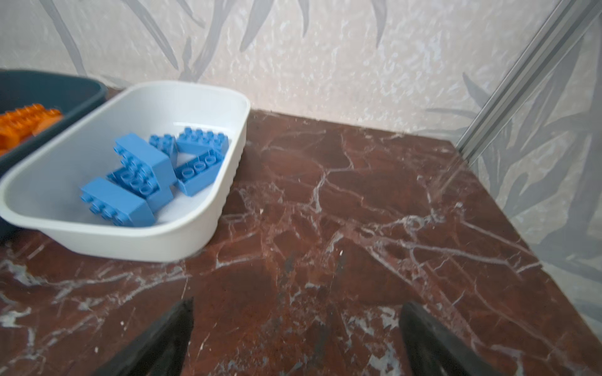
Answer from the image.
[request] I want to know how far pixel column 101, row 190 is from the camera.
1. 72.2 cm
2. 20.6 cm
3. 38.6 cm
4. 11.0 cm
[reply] 2
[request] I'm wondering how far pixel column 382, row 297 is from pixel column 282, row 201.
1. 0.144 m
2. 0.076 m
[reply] 1
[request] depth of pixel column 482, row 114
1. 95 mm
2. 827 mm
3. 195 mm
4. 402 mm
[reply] 4
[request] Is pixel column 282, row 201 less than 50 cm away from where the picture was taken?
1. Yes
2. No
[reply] 1
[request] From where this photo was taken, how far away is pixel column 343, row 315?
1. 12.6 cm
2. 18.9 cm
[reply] 2
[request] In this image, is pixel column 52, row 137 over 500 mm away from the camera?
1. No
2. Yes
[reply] 1
